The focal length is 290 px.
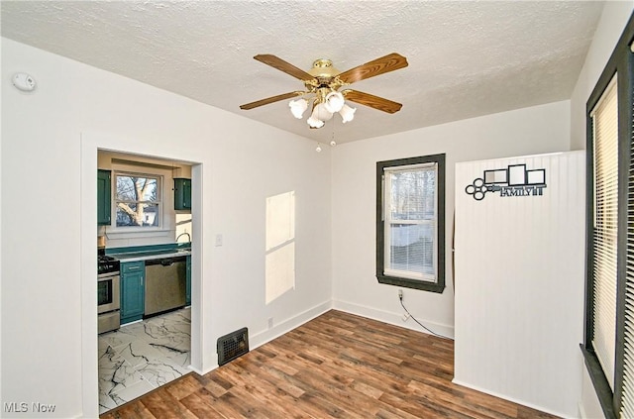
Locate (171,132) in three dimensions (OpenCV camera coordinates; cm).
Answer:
(-128, -68, 260)

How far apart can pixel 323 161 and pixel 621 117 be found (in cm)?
343

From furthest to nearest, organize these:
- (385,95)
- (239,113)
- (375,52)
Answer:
(239,113)
(385,95)
(375,52)

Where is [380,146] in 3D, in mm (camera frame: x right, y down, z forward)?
(893, -886, 4121)

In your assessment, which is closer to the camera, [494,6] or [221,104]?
[494,6]

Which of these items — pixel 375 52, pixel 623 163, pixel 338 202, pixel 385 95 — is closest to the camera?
pixel 623 163

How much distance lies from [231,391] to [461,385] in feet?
6.60

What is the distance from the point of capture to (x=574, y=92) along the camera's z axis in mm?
2566

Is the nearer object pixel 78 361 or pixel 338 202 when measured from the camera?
pixel 78 361

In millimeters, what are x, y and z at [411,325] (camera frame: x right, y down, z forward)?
(1235, 1514, 3852)

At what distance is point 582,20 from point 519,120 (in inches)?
63.1

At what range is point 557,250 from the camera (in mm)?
2244

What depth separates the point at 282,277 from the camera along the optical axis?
3.75 meters

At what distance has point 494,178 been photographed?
246cm

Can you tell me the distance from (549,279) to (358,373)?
1807mm

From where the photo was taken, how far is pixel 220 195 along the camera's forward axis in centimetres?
299

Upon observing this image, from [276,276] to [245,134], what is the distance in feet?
5.72

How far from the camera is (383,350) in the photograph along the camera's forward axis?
327 cm

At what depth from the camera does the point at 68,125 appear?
79.9 inches

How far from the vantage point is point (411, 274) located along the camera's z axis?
3920 millimetres

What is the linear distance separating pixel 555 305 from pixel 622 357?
1149 mm

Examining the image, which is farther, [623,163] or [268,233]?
[268,233]

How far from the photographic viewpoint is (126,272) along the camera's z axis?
4.00m
